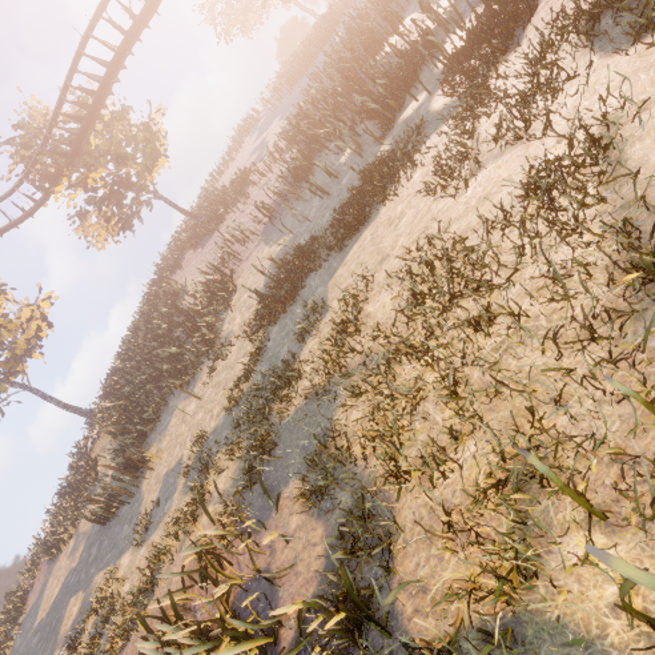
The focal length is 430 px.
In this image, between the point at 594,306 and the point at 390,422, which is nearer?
the point at 594,306

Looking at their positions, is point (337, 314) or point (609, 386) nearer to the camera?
point (609, 386)

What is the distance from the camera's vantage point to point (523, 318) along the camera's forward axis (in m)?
4.65

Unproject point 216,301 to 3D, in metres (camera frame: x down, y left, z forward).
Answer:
(-1.10, 4.83, 18.68)

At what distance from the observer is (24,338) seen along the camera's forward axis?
25947mm

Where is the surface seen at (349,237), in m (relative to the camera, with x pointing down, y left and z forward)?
(-2.19, -0.55, 10.54)

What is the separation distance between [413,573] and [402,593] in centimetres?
21

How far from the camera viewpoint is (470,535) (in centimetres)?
373

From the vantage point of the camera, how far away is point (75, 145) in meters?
24.2

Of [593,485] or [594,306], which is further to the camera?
[594,306]

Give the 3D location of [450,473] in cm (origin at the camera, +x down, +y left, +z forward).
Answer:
(148, -125, 425)

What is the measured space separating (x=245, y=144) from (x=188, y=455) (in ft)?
117

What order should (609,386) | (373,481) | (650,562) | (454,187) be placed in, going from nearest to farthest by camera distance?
(650,562) < (609,386) < (373,481) < (454,187)

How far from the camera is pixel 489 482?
12.7ft

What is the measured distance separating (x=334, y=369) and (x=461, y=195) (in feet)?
12.3

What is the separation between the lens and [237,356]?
45.6ft

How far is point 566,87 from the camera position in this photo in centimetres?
640

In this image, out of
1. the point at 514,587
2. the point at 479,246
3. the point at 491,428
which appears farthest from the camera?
the point at 479,246

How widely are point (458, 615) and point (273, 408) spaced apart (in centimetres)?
626

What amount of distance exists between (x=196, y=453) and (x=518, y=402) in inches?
399

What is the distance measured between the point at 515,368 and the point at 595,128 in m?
3.36

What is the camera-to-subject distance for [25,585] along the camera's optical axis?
22.0 meters

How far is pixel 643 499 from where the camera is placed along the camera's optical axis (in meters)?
2.79
